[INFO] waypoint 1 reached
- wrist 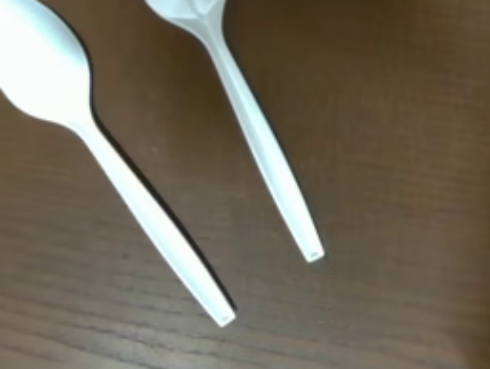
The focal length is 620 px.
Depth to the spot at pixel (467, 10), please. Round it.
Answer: 0.26 m
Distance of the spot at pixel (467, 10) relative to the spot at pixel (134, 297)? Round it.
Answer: 0.18 m
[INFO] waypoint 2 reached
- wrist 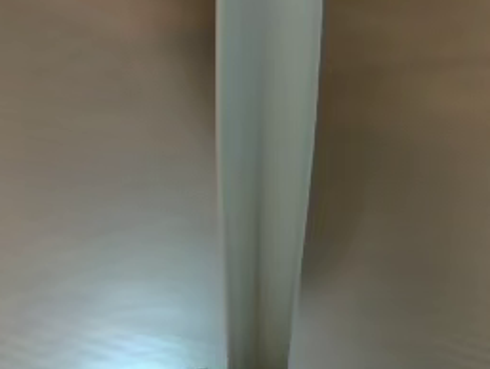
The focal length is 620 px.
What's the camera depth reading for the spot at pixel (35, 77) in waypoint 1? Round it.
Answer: 0.26 m
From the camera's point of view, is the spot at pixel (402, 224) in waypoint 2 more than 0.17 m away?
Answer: Yes
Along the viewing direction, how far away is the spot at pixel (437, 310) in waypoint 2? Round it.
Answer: 0.24 m
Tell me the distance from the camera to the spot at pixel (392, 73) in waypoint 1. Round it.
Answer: 0.26 m
